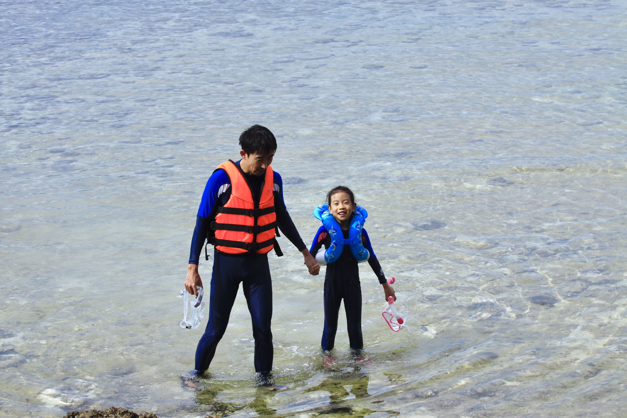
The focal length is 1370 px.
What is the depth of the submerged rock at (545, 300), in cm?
1178.9
